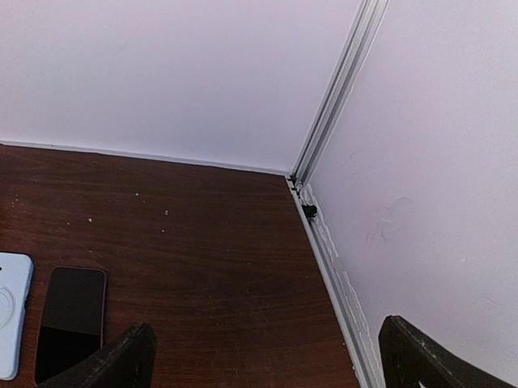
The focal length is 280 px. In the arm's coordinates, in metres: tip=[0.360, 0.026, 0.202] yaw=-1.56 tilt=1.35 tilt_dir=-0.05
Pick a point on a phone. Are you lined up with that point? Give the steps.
Phone: at (70, 329)
Where the gripper would land, going straight down: below the picture
Offset right in the picture ~ -0.156 m
Offset up in the picture ~ 0.042 m
Picture right, in the arm's axes = (cos(yaw), sin(yaw)) = (cos(-1.56), sin(-1.56)) = (0.011, -1.000)
Picture up, in the arm's axes = (-sin(yaw), cos(yaw)) = (1.000, 0.011)
Move = offset right * picture right + offset up * picture up = -0.156 * (0.011, -1.000) + 0.042 * (1.000, 0.011) = (0.040, 0.156) m
New position = tip + move = (0.360, 0.026) + (0.040, 0.156) = (0.400, 0.182) m
Length of the move = sqrt(0.040**2 + 0.156**2) = 0.161 m
Lined up (within 0.02 m)? 0.161 >= 0.02, so no
